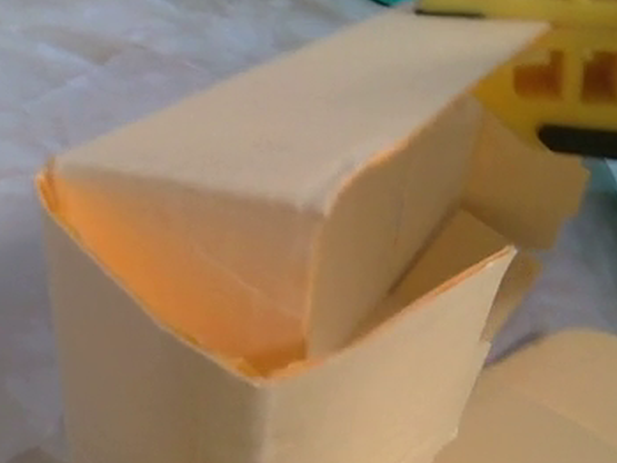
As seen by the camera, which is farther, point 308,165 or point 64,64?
point 64,64

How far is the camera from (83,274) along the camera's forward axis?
8.0 centimetres

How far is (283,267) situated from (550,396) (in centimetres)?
18.9

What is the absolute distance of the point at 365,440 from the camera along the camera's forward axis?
83 millimetres

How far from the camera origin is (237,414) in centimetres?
6.6

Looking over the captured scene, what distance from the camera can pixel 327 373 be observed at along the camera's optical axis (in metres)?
0.070

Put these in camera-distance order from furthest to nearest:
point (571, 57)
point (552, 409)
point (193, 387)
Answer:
point (552, 409), point (571, 57), point (193, 387)

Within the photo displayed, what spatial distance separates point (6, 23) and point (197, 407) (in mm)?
273

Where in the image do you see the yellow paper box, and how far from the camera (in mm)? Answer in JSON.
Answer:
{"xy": [257, 308], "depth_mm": 74}

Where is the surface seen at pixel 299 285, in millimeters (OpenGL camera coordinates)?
(-1, -6, -71)

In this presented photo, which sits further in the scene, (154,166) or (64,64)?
(64,64)

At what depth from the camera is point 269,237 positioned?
0.233 ft

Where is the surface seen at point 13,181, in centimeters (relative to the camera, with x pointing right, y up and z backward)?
(-9.7, 1.7, -22.1)

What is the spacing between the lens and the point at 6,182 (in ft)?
0.720

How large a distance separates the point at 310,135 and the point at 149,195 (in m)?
0.022

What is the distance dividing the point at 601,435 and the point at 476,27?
0.147 m

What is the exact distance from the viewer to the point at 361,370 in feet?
0.249

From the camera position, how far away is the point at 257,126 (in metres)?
0.091
